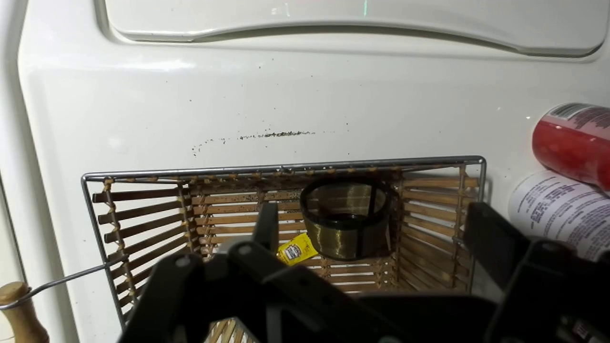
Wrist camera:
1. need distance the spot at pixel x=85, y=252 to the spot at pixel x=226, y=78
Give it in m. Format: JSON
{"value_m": 0.229}
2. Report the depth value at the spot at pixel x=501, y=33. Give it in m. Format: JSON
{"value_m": 0.294}
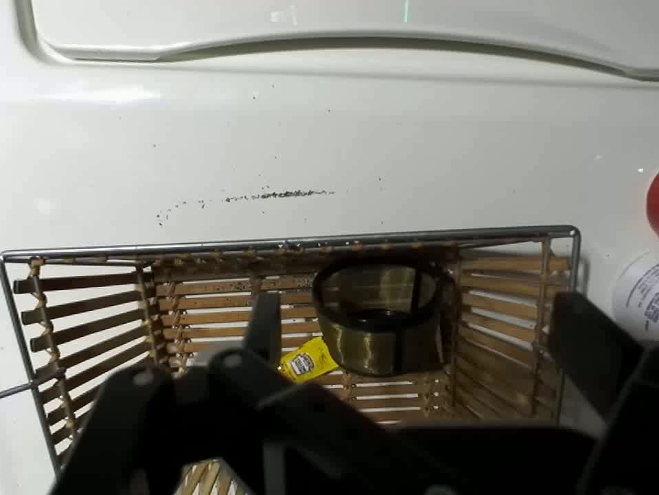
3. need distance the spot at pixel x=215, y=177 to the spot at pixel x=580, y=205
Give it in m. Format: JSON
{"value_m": 0.232}
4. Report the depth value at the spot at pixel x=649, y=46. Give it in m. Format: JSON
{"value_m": 0.297}
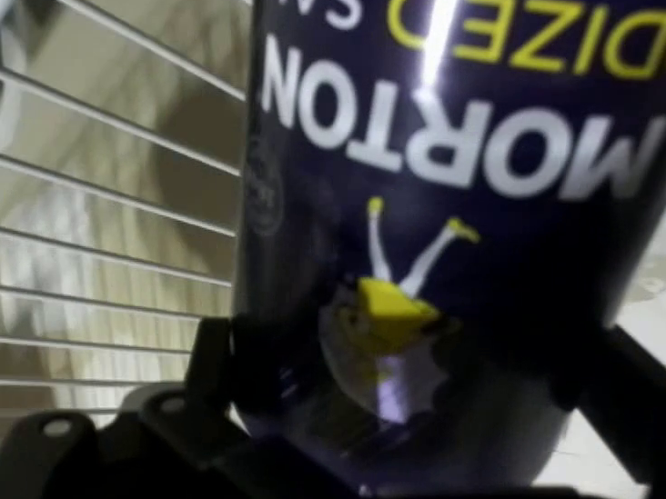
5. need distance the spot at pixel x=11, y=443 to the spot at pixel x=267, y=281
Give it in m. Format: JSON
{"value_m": 0.051}
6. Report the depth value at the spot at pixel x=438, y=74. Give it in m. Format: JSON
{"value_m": 0.091}
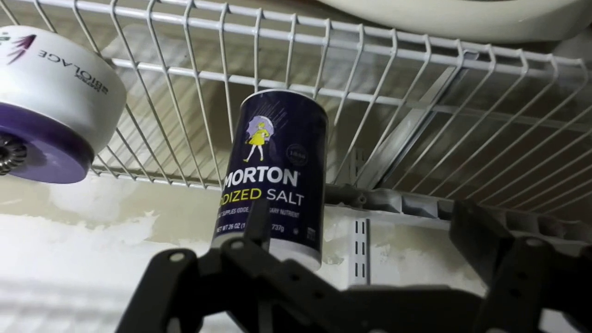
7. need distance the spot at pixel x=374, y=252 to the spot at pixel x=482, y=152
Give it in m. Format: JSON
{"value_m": 0.213}
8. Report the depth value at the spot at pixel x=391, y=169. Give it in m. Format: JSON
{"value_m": 0.399}
